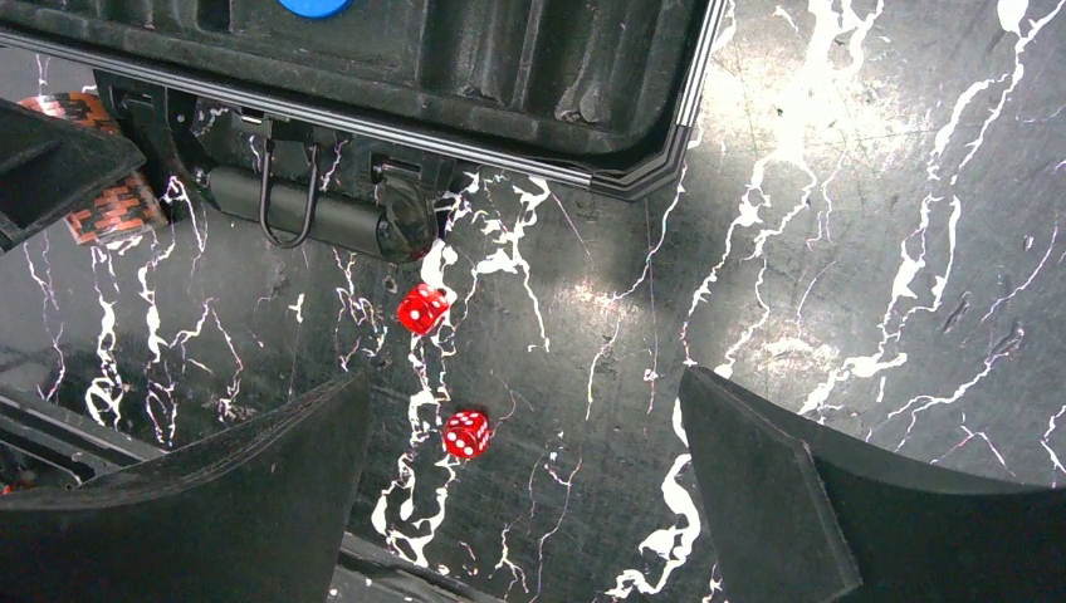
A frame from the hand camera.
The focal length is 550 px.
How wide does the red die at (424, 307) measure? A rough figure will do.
It's about 0.02 m across.

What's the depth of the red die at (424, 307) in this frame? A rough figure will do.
0.25 m.

